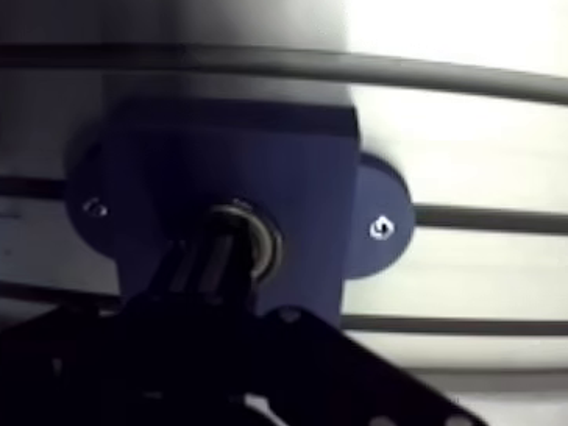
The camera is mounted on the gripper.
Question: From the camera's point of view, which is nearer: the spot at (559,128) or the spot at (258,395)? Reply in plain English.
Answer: The spot at (258,395), I think.

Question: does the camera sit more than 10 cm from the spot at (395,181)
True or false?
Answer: true

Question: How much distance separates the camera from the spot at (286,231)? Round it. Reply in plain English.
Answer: 18 cm from the camera.

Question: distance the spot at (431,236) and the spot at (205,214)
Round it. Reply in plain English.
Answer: Approximately 8 cm.

